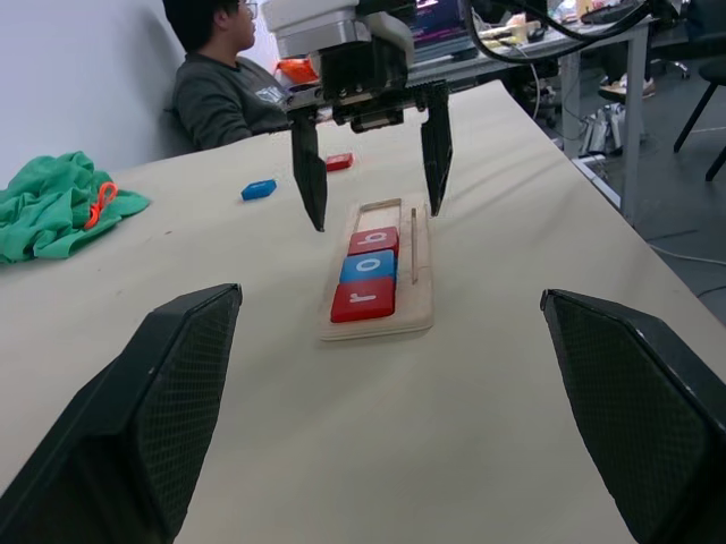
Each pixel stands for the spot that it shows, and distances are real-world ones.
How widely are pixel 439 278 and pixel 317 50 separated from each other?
5.02 inches

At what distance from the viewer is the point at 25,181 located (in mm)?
511

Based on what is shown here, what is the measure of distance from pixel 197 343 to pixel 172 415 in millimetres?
13

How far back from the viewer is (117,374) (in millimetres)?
63

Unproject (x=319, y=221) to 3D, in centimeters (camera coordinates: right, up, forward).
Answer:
(-2.7, 3.3, 27.9)

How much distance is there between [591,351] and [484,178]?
11.56 inches

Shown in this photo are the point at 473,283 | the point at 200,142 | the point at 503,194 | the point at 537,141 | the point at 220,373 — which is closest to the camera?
the point at 220,373

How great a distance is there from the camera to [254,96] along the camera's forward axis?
3.645ft

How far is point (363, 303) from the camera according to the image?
0.219 metres

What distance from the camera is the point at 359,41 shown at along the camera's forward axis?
198 mm

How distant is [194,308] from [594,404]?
7.3 centimetres

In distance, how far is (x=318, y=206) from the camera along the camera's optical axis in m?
0.273

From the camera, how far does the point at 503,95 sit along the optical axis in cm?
59.7

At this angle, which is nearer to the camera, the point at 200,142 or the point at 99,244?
the point at 99,244

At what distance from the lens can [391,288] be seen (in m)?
0.227

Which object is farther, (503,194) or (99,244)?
(99,244)

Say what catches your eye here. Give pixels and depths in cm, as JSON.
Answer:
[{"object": "person", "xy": [221, 84], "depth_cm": 103.1}]

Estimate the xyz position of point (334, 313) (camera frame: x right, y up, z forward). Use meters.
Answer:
(-0.014, -0.019, 0.218)
